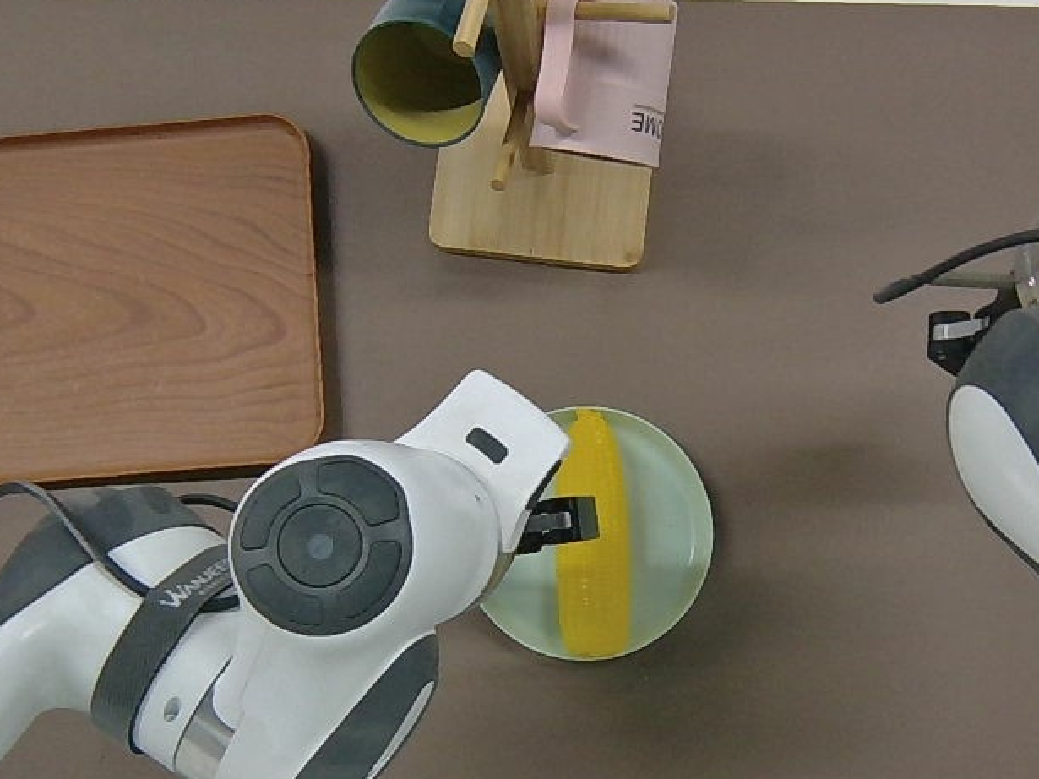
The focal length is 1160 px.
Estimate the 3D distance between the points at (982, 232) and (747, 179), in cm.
18.2
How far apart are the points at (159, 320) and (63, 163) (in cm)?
14.7
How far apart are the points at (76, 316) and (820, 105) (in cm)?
57.8
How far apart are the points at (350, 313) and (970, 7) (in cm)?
52.7
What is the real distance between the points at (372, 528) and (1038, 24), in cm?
71.7
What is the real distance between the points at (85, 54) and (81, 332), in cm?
21.8
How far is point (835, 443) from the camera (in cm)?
85.5
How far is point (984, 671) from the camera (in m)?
0.846
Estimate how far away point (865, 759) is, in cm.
84.1
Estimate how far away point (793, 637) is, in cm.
84.7
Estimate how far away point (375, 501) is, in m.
0.444
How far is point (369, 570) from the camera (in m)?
0.440
